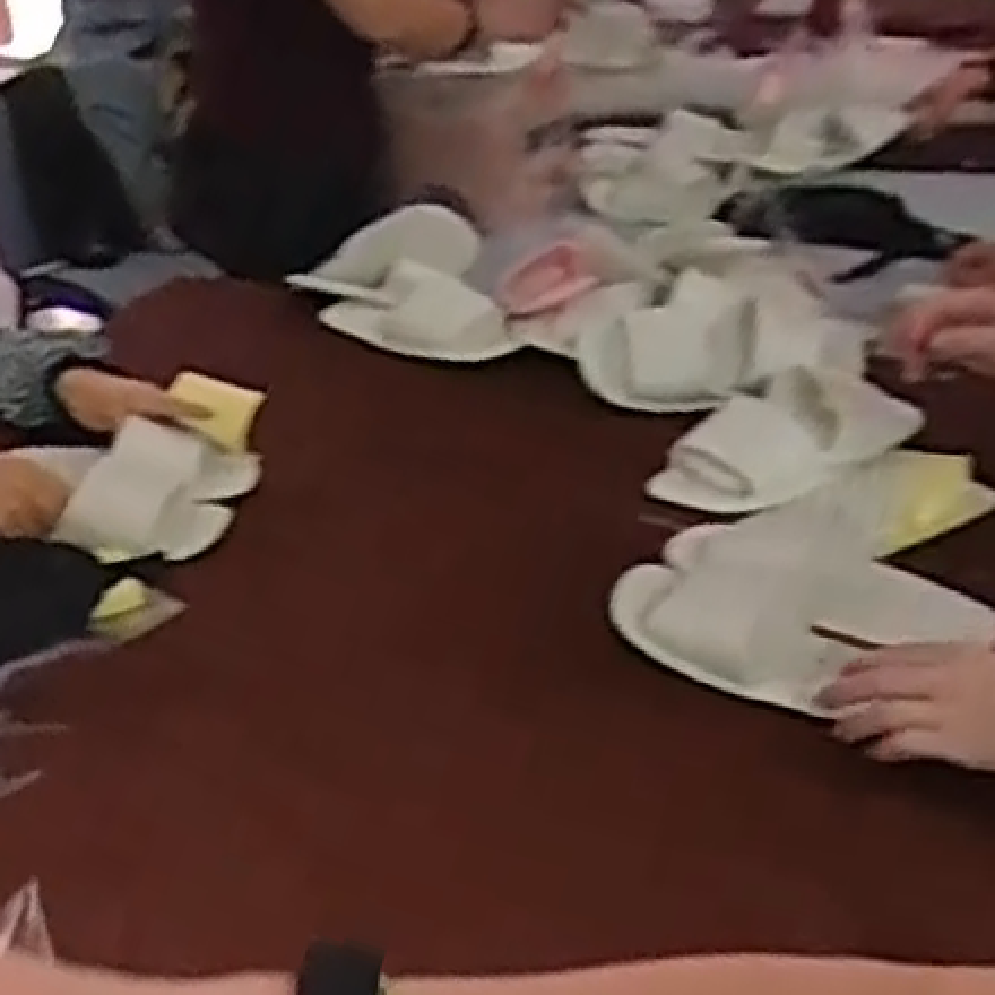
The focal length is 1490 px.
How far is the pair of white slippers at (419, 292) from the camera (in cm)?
163.2
